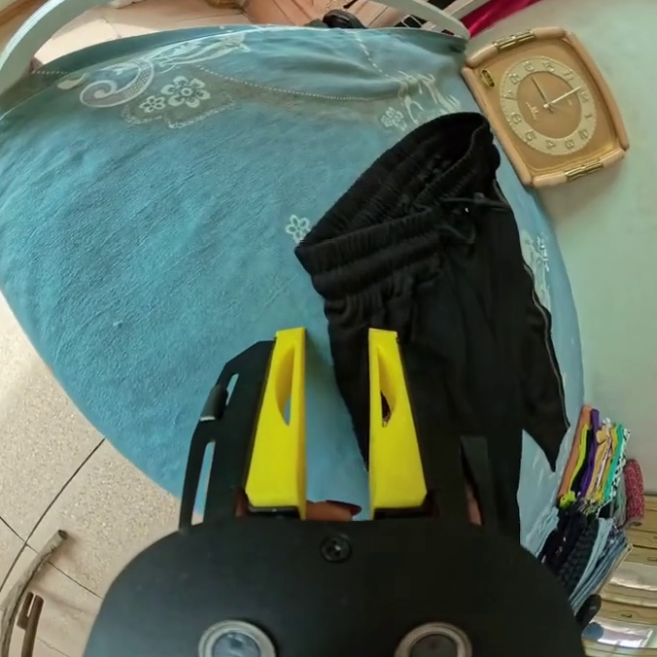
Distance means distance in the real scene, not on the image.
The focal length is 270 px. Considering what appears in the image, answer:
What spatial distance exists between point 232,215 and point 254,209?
0.015m

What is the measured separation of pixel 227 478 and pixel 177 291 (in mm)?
107

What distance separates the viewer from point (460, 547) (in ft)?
0.138

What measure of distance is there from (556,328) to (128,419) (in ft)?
2.410

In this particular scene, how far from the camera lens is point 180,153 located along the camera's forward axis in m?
0.133

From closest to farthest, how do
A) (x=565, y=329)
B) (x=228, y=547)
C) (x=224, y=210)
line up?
(x=228, y=547)
(x=224, y=210)
(x=565, y=329)

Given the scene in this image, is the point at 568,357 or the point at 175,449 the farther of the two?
the point at 568,357

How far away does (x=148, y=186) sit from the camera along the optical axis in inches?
4.86

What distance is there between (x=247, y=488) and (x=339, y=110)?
28.1 centimetres

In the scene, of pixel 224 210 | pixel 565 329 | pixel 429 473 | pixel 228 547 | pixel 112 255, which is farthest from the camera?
pixel 565 329

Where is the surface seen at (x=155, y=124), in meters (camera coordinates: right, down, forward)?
(-0.108, -0.128, 0.123)

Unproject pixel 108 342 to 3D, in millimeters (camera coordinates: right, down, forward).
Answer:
(-113, 6, 114)

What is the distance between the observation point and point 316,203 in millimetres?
186

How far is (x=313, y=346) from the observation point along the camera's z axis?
0.179 m

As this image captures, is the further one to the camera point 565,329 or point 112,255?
point 565,329

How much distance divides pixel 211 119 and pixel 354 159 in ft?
0.390

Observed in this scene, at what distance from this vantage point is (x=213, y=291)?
144 millimetres

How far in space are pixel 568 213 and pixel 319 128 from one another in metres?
0.721

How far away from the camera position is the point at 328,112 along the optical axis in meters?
0.197

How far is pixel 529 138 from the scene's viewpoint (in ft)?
1.320

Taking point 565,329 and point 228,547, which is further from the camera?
point 565,329

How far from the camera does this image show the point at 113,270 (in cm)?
11.5

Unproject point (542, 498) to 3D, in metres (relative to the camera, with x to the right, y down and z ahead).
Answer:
(0.541, 0.422, 0.475)
